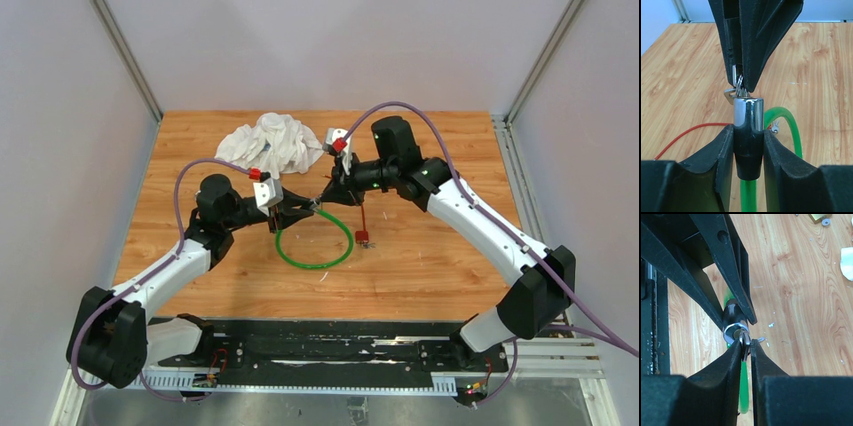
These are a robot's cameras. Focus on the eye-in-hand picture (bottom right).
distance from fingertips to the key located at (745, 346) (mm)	12
